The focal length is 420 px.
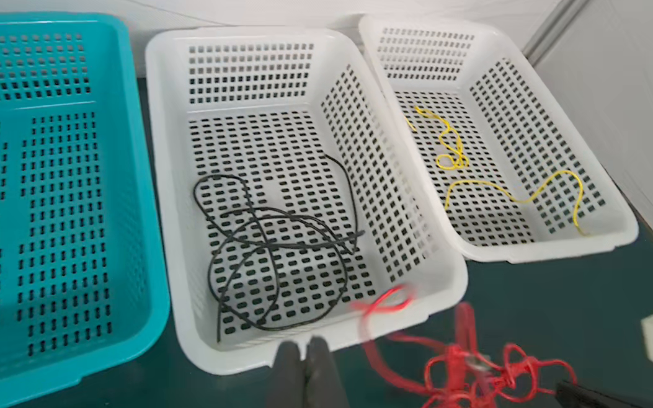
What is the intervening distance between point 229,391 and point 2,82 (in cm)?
39.7

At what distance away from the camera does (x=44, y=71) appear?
0.446m

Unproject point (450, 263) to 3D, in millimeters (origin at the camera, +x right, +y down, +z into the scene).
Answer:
(114, 48, 415)

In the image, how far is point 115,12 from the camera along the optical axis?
46.3 cm

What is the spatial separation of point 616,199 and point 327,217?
342 millimetres

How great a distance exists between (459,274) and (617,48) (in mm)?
564

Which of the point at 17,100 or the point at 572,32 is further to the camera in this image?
the point at 572,32

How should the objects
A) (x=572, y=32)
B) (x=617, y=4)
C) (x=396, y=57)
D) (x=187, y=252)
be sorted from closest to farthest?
(x=187, y=252), (x=396, y=57), (x=617, y=4), (x=572, y=32)

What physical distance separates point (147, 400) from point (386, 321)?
0.217 metres

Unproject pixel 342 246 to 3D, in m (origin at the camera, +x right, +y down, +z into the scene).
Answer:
(0.016, 0.042, 0.500)

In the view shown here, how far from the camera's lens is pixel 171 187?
1.197 feet

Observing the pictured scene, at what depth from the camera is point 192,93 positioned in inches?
20.09

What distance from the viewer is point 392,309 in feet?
1.227

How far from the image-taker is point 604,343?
0.550 meters

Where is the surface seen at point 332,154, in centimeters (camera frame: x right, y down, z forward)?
(0.5, -6.6, 55.9)

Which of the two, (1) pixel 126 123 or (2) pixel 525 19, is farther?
(2) pixel 525 19

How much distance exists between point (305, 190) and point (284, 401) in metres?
0.445

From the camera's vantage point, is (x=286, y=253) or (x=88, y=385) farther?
(x=286, y=253)

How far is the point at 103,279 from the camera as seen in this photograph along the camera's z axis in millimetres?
415

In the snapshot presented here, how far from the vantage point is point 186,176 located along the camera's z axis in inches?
18.97

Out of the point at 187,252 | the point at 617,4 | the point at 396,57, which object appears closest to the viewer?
the point at 187,252

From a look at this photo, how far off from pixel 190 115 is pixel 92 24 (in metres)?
0.150

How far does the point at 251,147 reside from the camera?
1.743 feet
